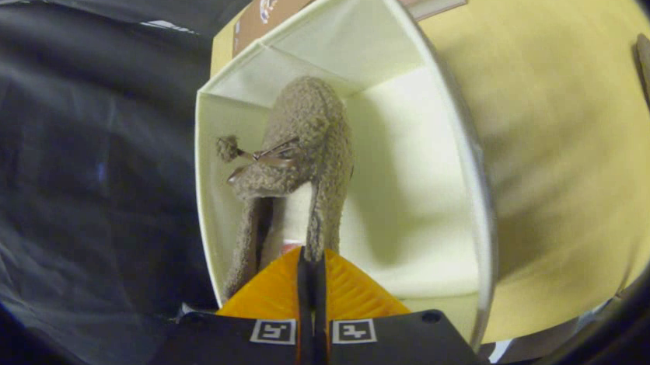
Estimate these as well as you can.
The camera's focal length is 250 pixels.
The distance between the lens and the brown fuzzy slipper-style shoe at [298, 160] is 0.132 m.
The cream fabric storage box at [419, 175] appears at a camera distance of 0.240 m.
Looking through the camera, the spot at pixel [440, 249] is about 0.227 m away.
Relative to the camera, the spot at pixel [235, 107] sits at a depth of 0.252 m.
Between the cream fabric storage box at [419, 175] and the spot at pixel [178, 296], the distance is 0.659 m.
